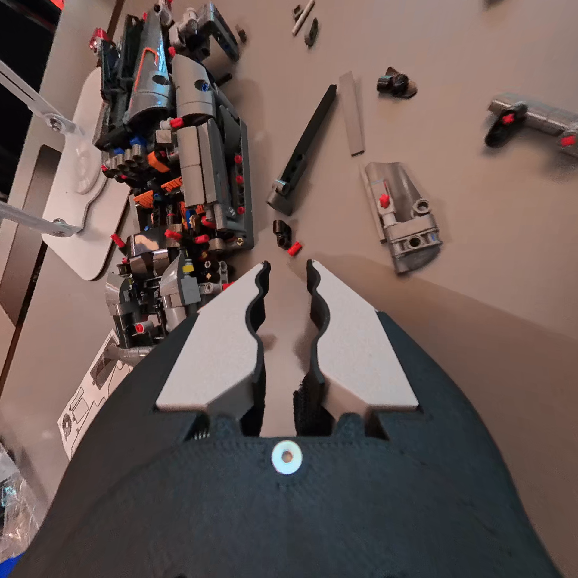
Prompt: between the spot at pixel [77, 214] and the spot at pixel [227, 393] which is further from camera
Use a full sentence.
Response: Comparing the spot at pixel [227, 393] and the spot at pixel [77, 214], the more distant object is the spot at pixel [77, 214].

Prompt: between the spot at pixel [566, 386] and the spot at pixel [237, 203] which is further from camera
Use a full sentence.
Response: Comparing the spot at pixel [237, 203] and the spot at pixel [566, 386], the more distant object is the spot at pixel [237, 203].

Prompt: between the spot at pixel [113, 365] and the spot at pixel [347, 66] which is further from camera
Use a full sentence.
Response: Comparing the spot at pixel [347, 66] and the spot at pixel [113, 365], the more distant object is the spot at pixel [113, 365].

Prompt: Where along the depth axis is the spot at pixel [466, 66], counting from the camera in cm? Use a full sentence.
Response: Measured from the camera, the spot at pixel [466, 66] is 12.9 cm away.

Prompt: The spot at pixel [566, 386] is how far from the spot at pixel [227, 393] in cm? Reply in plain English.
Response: Straight-line distance, the spot at pixel [227, 393] to the spot at pixel [566, 386]: 14.2 cm.

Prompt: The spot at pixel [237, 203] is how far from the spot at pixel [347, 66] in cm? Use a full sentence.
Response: Taking depth into account, the spot at pixel [347, 66] and the spot at pixel [237, 203] are 11.5 cm apart.

